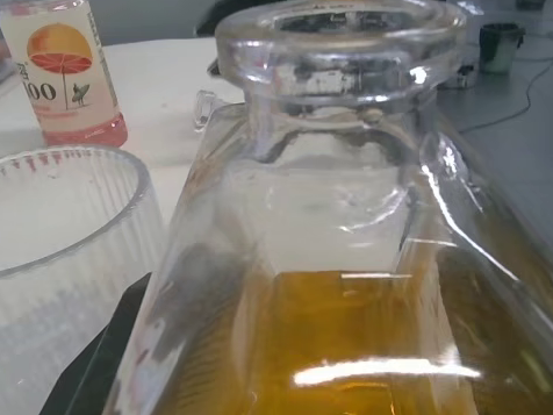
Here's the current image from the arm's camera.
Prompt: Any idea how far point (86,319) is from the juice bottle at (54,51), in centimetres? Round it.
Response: That's roughly 26 cm.

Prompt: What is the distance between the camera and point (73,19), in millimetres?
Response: Maybe 305 mm.

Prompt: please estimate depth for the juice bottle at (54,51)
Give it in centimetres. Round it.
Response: Around 31 cm.

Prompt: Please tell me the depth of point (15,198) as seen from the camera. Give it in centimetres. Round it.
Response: It's roughly 15 cm from the lens.

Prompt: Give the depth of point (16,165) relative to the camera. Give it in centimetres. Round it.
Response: The depth is 15 cm.

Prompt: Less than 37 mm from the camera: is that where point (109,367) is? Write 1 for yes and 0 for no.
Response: 0

